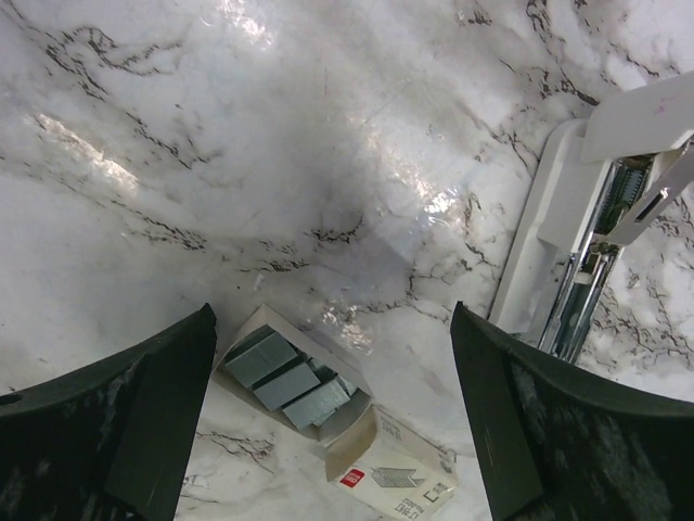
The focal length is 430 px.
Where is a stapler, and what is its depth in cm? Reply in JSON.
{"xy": [613, 167], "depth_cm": 13.1}
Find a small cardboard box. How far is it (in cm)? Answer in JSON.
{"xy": [380, 461], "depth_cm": 17.5}
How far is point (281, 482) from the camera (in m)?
0.188
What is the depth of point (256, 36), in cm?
12.4
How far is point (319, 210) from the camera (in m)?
0.147
